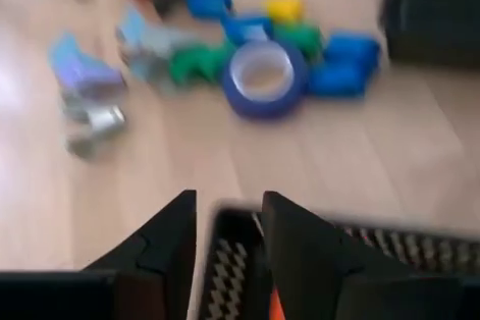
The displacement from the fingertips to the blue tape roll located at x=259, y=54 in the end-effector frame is 3.1 cm right, 3.6 cm up and 16.1 cm forward.
